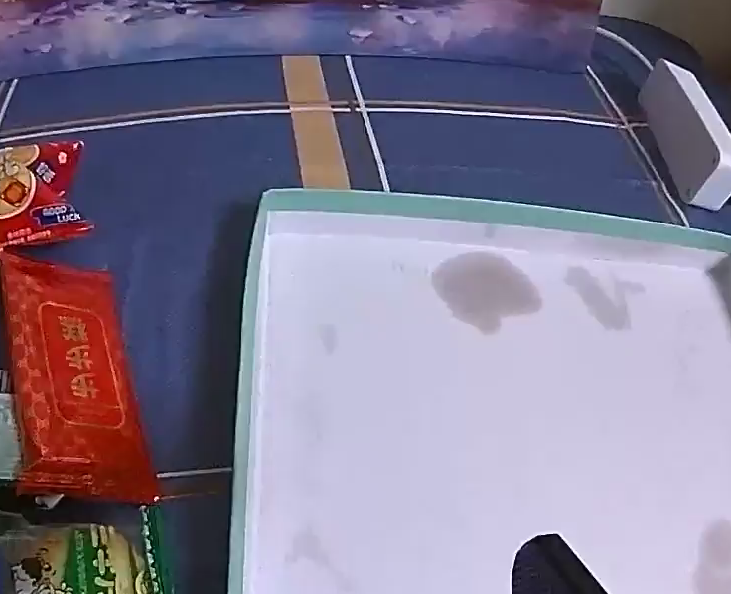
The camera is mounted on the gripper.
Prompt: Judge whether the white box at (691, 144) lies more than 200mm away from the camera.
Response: Yes

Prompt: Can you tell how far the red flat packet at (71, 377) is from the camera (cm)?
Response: Estimated at 22.2cm.

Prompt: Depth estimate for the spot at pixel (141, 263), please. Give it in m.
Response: It's 0.289m away.

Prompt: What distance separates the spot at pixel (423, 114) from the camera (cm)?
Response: It's about 38.5cm away.

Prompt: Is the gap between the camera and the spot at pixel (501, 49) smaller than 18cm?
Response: No

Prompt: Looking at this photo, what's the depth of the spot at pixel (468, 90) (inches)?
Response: Somewhere near 16.2in.

